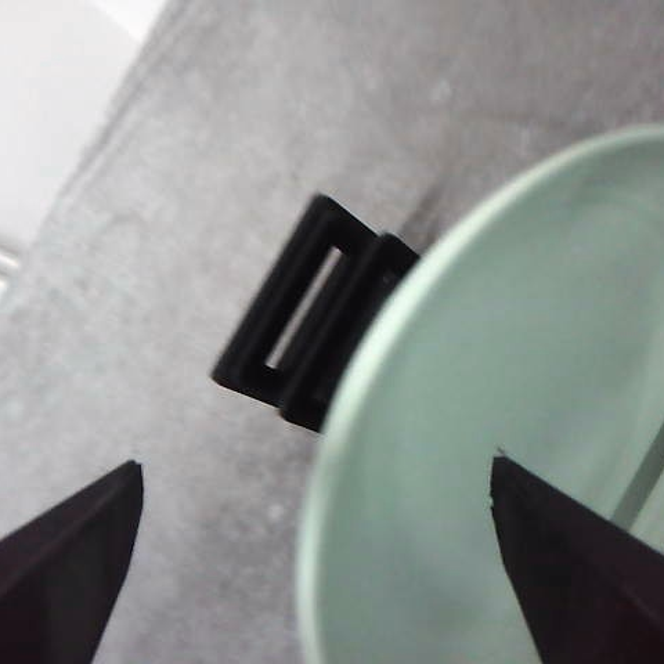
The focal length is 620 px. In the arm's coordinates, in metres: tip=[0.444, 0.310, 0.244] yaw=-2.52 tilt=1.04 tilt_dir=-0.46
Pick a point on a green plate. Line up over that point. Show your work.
Green plate: pixel (547, 338)
Spot straight below the gripper: (481, 536)
Gap right in the image ≈ 0.028 m
Gap up in the image ≈ 0.051 m
Image right, in the arm's axes = (cos(yaw), sin(yaw)) = (cos(-2.52), sin(-2.52)) = (-0.813, -0.582)
Image up, in the arm's axes = (-sin(yaw), cos(yaw)) = (0.582, -0.813)
Move = gap right × image right + gap up × image up = 0.028 × (-0.813, -0.582) + 0.051 × (0.582, -0.813) = (0.007, -0.058) m
New position = tip + move = (0.444, 0.310) + (0.007, -0.058) = (0.451, 0.252) m
Distance to move = √(0.007² + (-0.058)²) = 0.058 m
Lined up before the move (within 0.02 m)? 0.058 ≥ 0.02, so no
